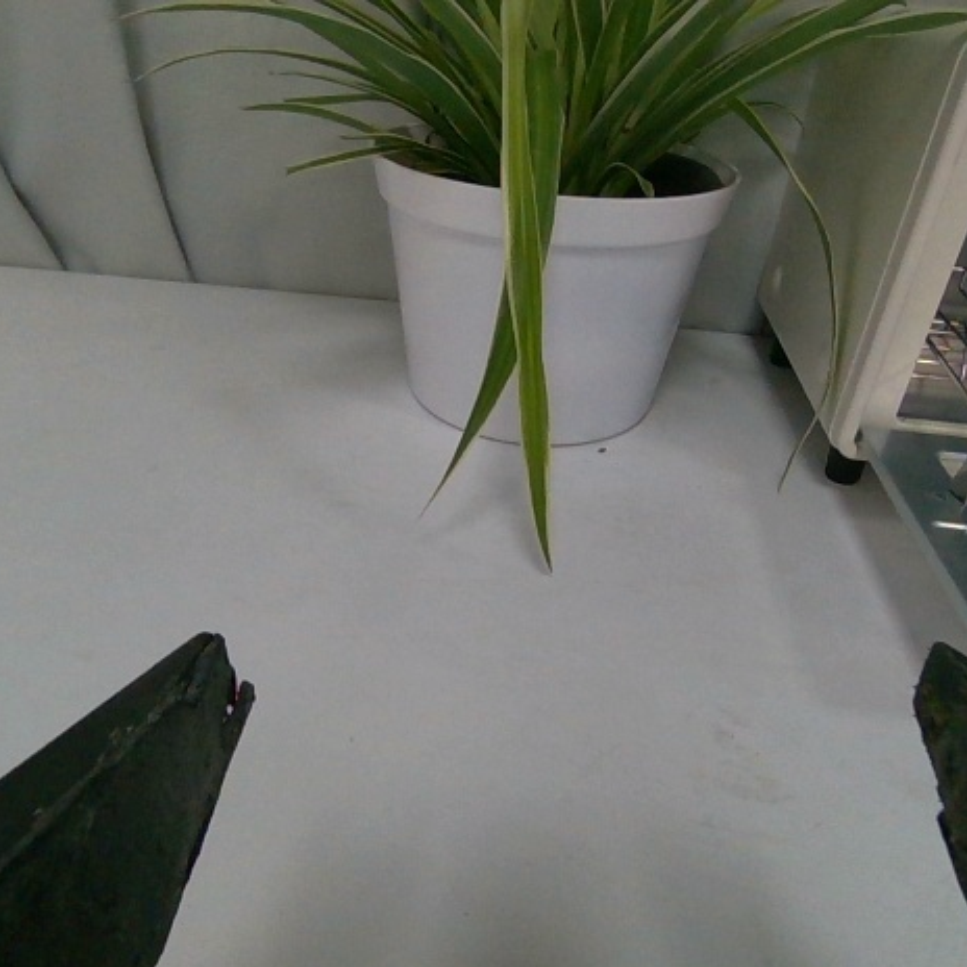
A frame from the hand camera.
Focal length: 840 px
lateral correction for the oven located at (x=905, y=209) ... Right.
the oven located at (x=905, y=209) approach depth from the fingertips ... 27 centimeters.
